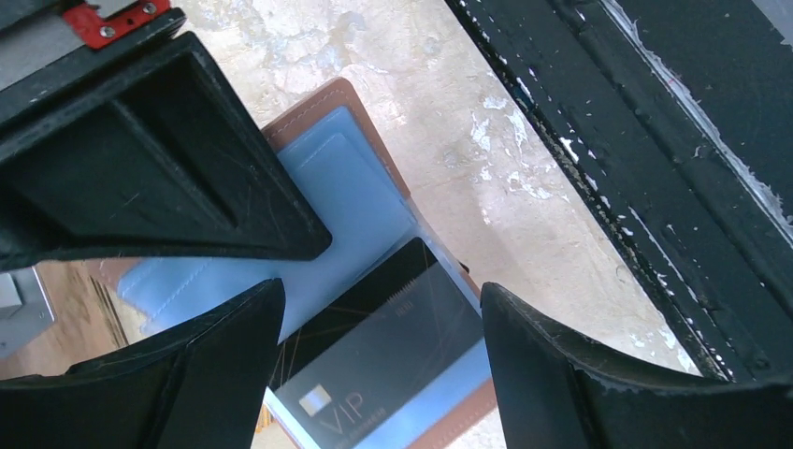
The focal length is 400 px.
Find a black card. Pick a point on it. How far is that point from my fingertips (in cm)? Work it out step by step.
Where the fingertips would meet: pixel (381, 294), depth ≈ 14.8 cm
Black card: pixel (365, 355), depth ≈ 16.2 cm
Forward = object depth − fingertip depth = 16.2 − 14.8 = 1.4 cm
Right of the fingertips ≈ -0.7 cm
Down from the fingertips ≈ 2.7 cm
Straight-line distance = √(forward² + right² + down²) = √(1.4² + (-0.7)² + 2.7²) = 3.1 cm
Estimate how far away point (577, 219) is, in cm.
24.0
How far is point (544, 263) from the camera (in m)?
0.25
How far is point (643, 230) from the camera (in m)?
0.23
